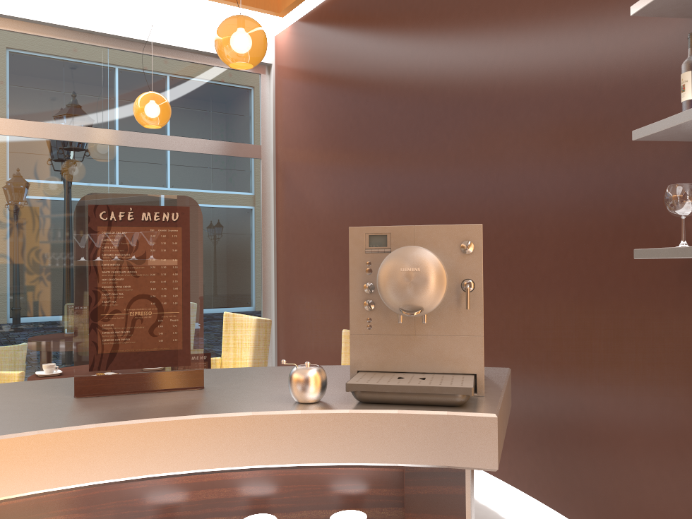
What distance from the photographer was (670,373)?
95.2 inches

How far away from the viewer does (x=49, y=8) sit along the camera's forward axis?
17.9ft

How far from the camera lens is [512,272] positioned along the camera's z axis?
140 inches

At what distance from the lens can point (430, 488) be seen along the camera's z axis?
116 centimetres

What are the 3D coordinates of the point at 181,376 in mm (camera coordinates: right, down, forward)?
(-352, 250, 1335)

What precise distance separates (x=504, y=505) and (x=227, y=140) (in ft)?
14.5

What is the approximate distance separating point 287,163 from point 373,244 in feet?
17.2

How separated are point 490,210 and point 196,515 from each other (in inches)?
113

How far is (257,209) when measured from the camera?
6.59 m

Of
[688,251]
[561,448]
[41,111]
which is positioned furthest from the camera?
[41,111]

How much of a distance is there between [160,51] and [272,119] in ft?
4.19

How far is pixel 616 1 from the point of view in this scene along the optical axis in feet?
8.95

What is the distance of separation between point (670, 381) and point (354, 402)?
5.76 ft

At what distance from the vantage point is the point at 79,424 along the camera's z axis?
1.04 meters

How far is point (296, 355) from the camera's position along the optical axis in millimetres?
6224

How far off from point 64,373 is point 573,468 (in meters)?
3.12

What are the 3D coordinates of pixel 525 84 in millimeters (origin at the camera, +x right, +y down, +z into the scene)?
(979, -958, 3427)

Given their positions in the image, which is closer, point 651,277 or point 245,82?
point 651,277

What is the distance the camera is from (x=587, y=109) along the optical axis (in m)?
2.93

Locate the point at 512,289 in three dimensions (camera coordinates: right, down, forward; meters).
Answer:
(0.94, 0.17, 3.54)

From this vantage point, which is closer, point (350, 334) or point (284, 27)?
point (350, 334)

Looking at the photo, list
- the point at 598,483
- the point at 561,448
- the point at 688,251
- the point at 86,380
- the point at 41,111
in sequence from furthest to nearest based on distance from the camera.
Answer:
the point at 41,111
the point at 561,448
the point at 598,483
the point at 688,251
the point at 86,380

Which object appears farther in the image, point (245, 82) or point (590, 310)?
point (245, 82)
